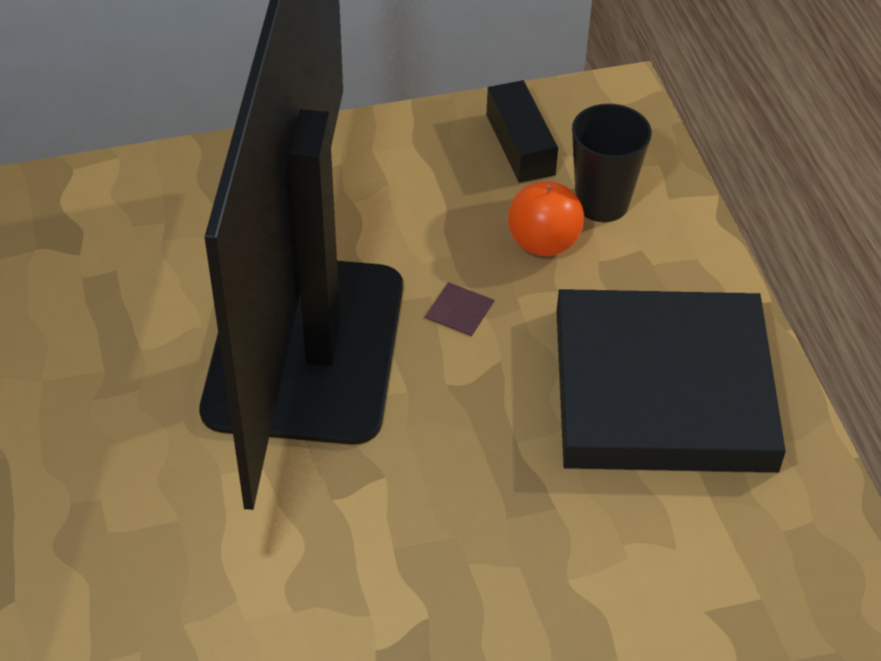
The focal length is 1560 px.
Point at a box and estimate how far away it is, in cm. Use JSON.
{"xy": [667, 382], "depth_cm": 143.5}
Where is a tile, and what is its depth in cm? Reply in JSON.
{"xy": [459, 309], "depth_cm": 153.2}
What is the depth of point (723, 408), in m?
1.42
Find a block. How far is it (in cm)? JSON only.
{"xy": [521, 131], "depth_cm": 164.0}
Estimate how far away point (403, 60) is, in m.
1.98
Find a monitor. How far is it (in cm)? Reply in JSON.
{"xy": [291, 257], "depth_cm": 133.8}
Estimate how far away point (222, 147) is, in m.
1.68
